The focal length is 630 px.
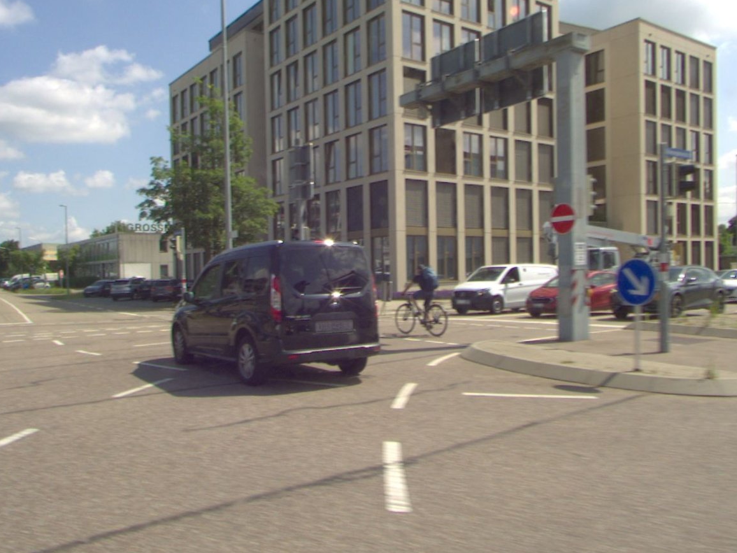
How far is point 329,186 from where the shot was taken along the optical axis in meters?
46.3

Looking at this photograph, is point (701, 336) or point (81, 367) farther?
point (701, 336)

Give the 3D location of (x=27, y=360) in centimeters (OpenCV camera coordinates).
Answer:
(-639, 151, 1136)

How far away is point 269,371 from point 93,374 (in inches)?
144

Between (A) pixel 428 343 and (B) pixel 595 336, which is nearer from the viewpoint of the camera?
(A) pixel 428 343

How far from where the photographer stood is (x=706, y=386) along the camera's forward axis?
773cm

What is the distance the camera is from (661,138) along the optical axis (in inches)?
2352

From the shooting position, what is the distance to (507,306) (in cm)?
2380

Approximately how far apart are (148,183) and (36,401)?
1123 inches

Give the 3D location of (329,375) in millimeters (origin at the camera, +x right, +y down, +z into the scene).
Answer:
(-605, 1428, 9364)

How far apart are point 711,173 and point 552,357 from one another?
65.7m

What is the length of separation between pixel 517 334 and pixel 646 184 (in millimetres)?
49045

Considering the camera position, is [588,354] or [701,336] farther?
[701,336]

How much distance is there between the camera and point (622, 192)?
59184 mm

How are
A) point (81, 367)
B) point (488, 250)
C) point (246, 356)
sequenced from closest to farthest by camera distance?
point (246, 356) < point (81, 367) < point (488, 250)

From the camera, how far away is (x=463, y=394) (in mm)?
8018

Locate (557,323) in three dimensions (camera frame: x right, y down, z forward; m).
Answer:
(5.44, 1.33, 18.49)

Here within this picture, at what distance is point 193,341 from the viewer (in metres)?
9.53

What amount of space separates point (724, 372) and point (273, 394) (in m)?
6.75

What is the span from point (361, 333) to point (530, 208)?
140ft

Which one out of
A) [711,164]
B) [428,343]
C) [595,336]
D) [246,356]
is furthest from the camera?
[711,164]

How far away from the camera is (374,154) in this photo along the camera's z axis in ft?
140

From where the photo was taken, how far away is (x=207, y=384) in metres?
8.58
